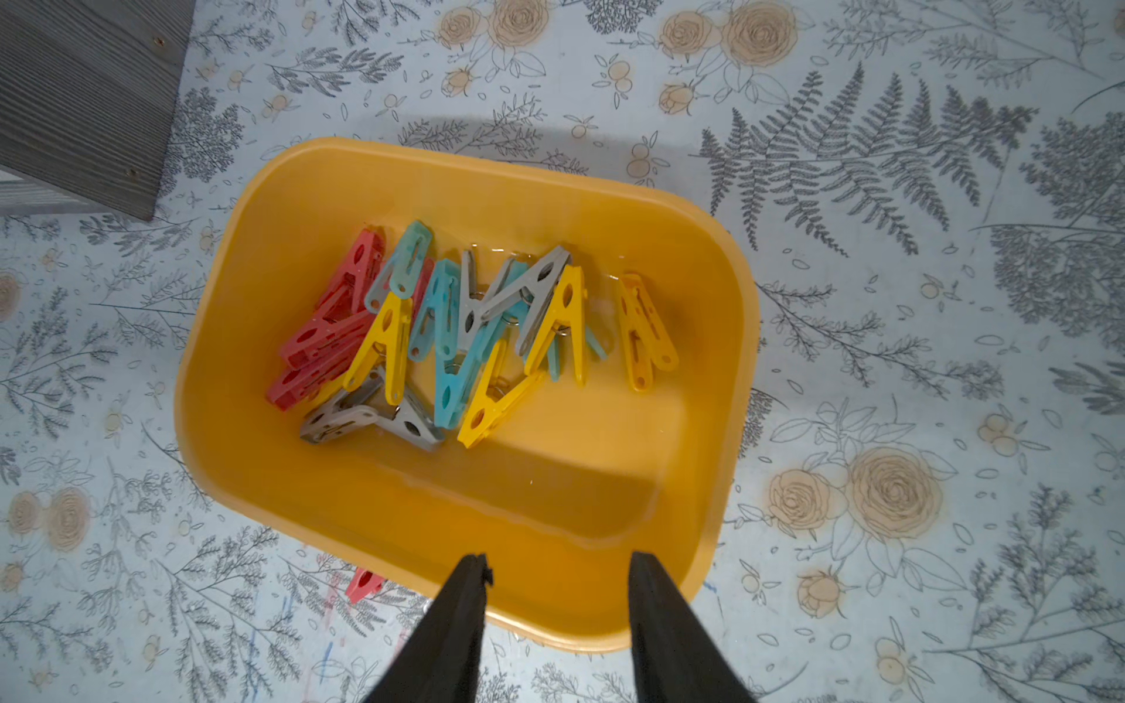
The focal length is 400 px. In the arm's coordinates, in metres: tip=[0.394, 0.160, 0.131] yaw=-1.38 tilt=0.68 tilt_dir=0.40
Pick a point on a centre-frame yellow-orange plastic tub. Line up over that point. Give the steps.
Centre-frame yellow-orange plastic tub: pixel (599, 477)
Spot straight below the gripper: (596, 501)
Error right in the image ≈ 0.002 m
Error up in the image ≈ 0.012 m
Image right, in the arm's axes = (cos(yaw), sin(yaw)) = (cos(-1.38), sin(-1.38)) = (0.190, -0.982)
Image up, in the arm's axes = (-sin(yaw), cos(yaw)) = (0.982, 0.190)
Move = error right * image right + error up * image up = 0.002 * (0.190, -0.982) + 0.012 * (0.982, 0.190) = (0.012, 0.000) m
Target = tip + move = (0.394, 0.160) + (0.012, 0.000) = (0.406, 0.160) m
Length of the move = sqrt(0.012^2 + 0.000^2) = 0.012 m
Lined up already (within 0.02 m)? 0.012 < 0.02, so yes
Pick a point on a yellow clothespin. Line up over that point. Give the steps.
Yellow clothespin: pixel (564, 313)
Spot straight below the gripper: (596, 501)
Error right in the image ≈ -0.013 m
Error up in the image ≈ 0.088 m
Image right, in the arm's axes = (cos(yaw), sin(yaw)) = (cos(-1.38), sin(-1.38)) = (0.190, -0.982)
Image up, in the arm's axes = (-sin(yaw), cos(yaw)) = (0.982, 0.190)
Move = error right * image right + error up * image up = -0.013 * (0.190, -0.982) + 0.088 * (0.982, 0.190) = (0.084, 0.029) m
Target = tip + move = (0.394, 0.160) + (0.084, 0.029) = (0.478, 0.189) m
Length of the move = sqrt(0.084^2 + 0.029^2) = 0.089 m
Lined up already (within 0.02 m)? 0.089 >= 0.02, so no
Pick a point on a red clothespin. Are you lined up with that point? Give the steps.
Red clothespin: pixel (357, 589)
Spot straight below the gripper: (596, 501)
Error right in the image ≈ -0.129 m
Error up in the image ≈ -0.045 m
Image right, in the arm's axes = (cos(yaw), sin(yaw)) = (cos(-1.38), sin(-1.38)) = (0.190, -0.982)
Image up, in the arm's axes = (-sin(yaw), cos(yaw)) = (0.982, 0.190)
Move = error right * image right + error up * image up = -0.129 * (0.190, -0.982) + (-0.045) * (0.982, 0.190) = (-0.069, 0.118) m
Target = tip + move = (0.394, 0.160) + (-0.069, 0.118) = (0.325, 0.278) m
Length of the move = sqrt((-0.069)^2 + 0.118^2) = 0.137 m
Lined up (within 0.02 m)? 0.137 >= 0.02, so no
